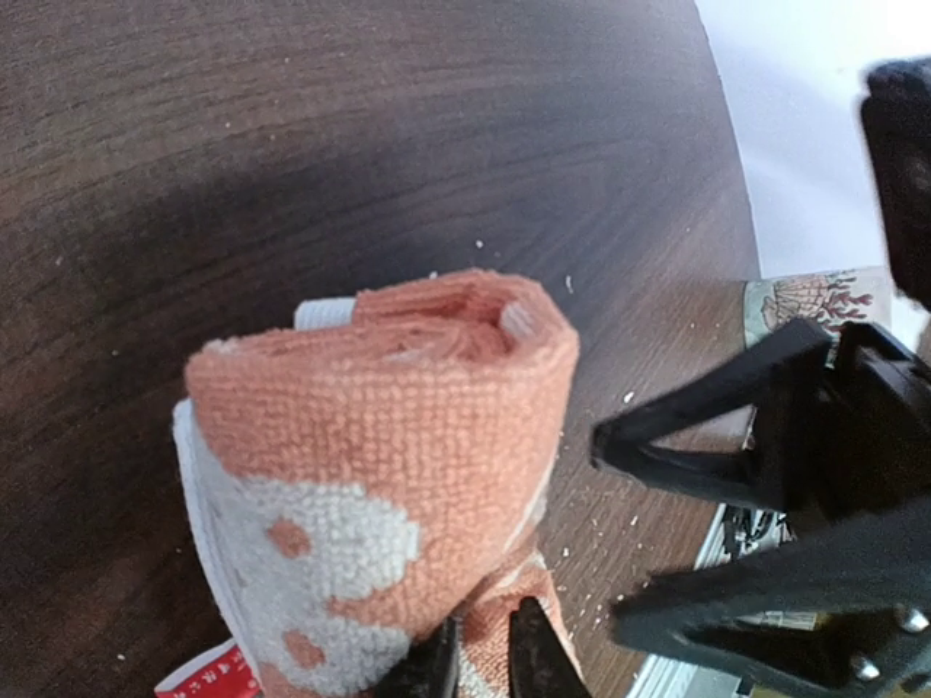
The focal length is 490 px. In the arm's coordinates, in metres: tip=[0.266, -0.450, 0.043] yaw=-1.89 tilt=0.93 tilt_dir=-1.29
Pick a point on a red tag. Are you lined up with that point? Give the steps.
Red tag: pixel (214, 675)
Where the gripper would land, going straight down: (483, 617)
Offset right in the image ~ -0.048 m
Offset up in the image ~ -0.014 m
Image right, in the arm's axes = (cos(yaw), sin(yaw)) = (cos(-1.89), sin(-1.89)) = (-0.314, -0.949)
Image up, in the arm's axes = (-sin(yaw), cos(yaw)) = (0.949, -0.314)
Move = offset right * image right + offset up * image up = -0.048 * (-0.314, -0.949) + (-0.014) * (0.949, -0.314) = (0.002, 0.050) m
New position = tip + move = (0.266, -0.450) + (0.002, 0.050) = (0.268, -0.400) m
Length of the move = sqrt(0.002**2 + 0.050**2) = 0.050 m
Lined up (within 0.02 m)? 0.050 >= 0.02, so no
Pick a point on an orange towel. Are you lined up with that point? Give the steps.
Orange towel: pixel (376, 450)
Where the gripper would land, going straight down: (483, 617)
Offset right in the image ~ -0.038 m
Offset up in the image ~ 0.041 m
Image right, in the arm's axes = (cos(yaw), sin(yaw)) = (cos(-1.89), sin(-1.89)) = (-0.314, -0.949)
Image up, in the arm's axes = (-sin(yaw), cos(yaw)) = (0.949, -0.314)
Move = offset right * image right + offset up * image up = -0.038 * (-0.314, -0.949) + 0.041 * (0.949, -0.314) = (0.051, 0.023) m
New position = tip + move = (0.266, -0.450) + (0.051, 0.023) = (0.317, -0.427) m
Length of the move = sqrt(0.051**2 + 0.023**2) = 0.056 m
Lined up (within 0.02 m)? 0.056 >= 0.02, so no
